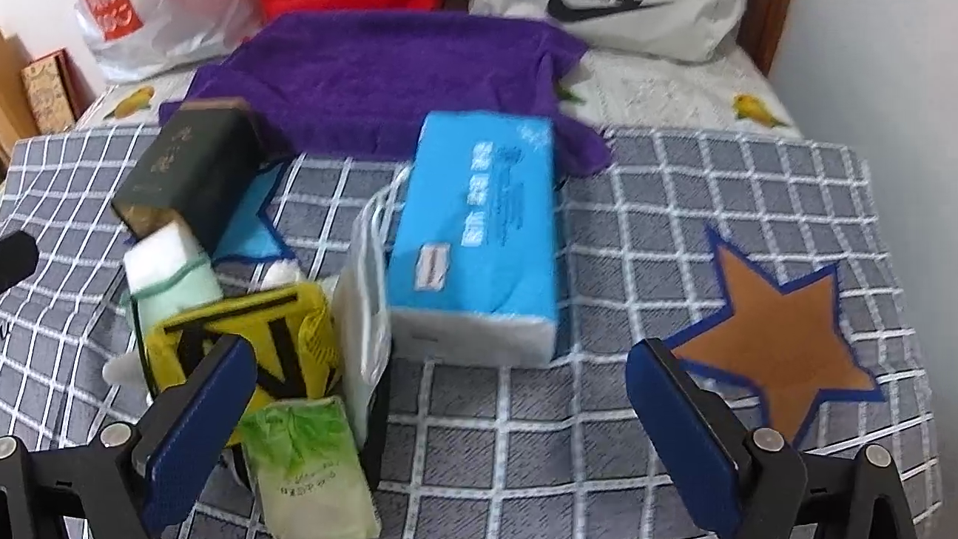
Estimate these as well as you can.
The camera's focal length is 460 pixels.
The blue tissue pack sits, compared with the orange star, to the left in the photo.
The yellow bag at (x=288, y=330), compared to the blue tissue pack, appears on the left side in the image.
